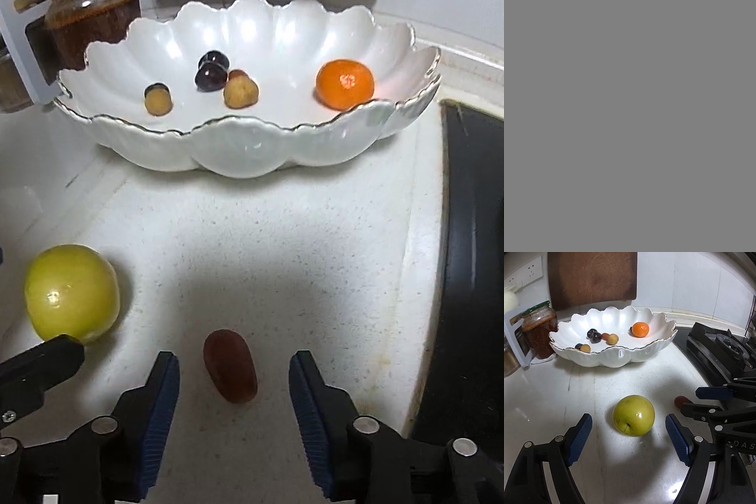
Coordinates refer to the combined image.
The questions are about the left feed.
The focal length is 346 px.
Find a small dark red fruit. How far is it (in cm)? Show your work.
Position in the image: (230, 366)
Endpoints: (219, 329), (240, 404)
Span in pixels = sqrt((240 - 219)^2 + (404 - 329)^2) = 78 px
Actual span ≈ 3.2 cm
Depth = focal length * actual span / span in pixels = 346 * 3.2 / 78 = 14.2 cm
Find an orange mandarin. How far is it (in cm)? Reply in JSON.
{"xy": [345, 84], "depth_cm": 21.4}
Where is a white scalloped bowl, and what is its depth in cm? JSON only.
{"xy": [245, 151], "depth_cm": 15.1}
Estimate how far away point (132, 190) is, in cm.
22.2
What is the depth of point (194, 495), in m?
0.115
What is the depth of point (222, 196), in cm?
20.6
